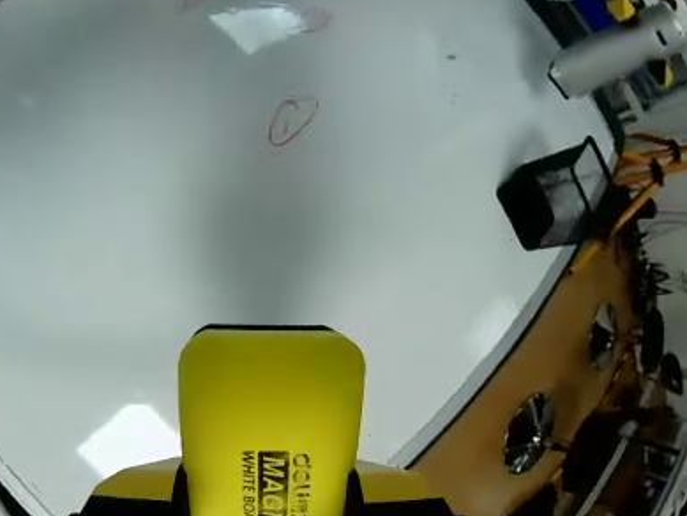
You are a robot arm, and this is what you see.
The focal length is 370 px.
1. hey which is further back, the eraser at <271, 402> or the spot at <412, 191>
the spot at <412, 191>
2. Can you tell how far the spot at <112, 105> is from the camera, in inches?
~8.6 inches
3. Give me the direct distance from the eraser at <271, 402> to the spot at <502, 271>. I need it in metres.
~0.311 metres
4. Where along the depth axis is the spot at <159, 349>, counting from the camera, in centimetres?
~21.6 centimetres
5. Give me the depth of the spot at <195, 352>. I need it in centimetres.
~7.9 centimetres
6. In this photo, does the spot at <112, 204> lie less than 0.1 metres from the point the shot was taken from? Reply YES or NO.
NO
